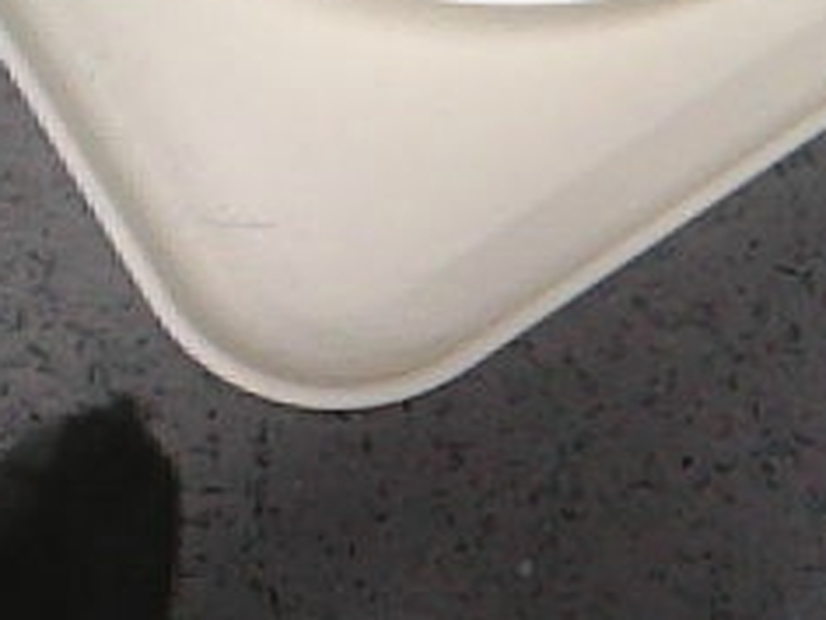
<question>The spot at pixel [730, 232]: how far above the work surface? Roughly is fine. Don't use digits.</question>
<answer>Zero centimetres</answer>
